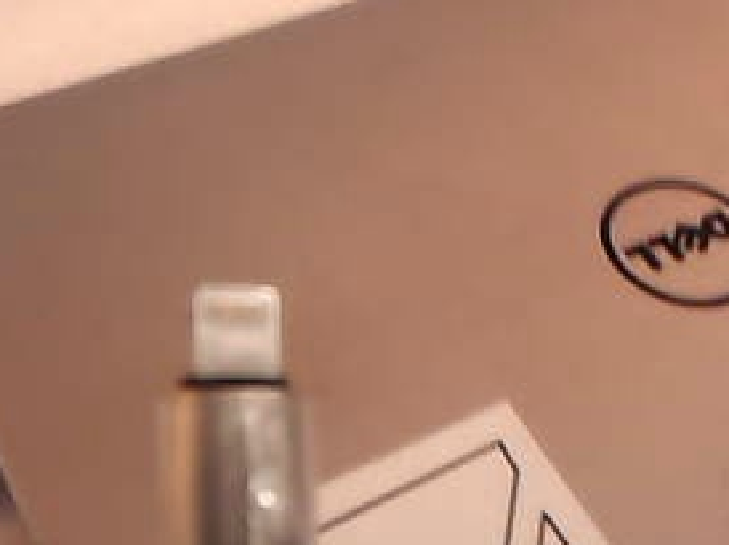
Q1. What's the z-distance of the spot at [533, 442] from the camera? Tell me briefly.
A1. 9.9 inches or so.

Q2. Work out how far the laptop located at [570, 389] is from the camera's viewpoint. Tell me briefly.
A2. 10.3 inches.

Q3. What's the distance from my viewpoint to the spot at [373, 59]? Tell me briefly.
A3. 12.7 inches or so.

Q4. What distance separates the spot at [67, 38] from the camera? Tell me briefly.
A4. Roughly 13.7 inches from the viewpoint.

